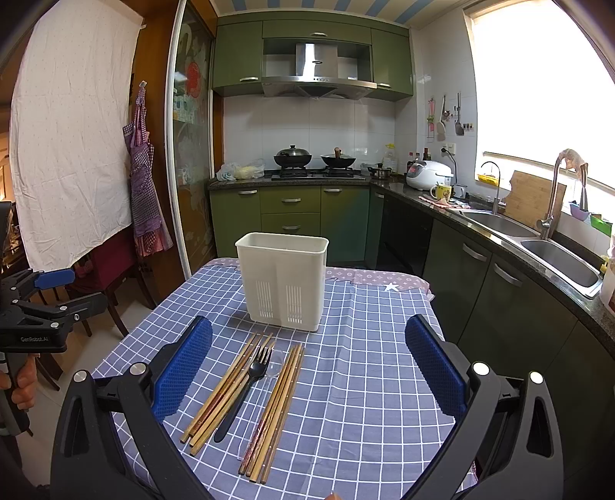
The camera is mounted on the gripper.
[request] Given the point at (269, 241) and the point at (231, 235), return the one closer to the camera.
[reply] The point at (269, 241) is nearer the lens.
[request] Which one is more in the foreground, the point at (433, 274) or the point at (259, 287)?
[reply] I'd say the point at (259, 287).
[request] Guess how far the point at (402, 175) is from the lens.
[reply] About 205.0 centimeters from the camera.
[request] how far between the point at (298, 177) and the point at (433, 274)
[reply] About 123.4 centimeters apart.
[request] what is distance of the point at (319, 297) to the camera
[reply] It's roughly 37.3 centimeters from the lens.
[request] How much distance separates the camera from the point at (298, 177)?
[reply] It's 178.4 centimeters away.
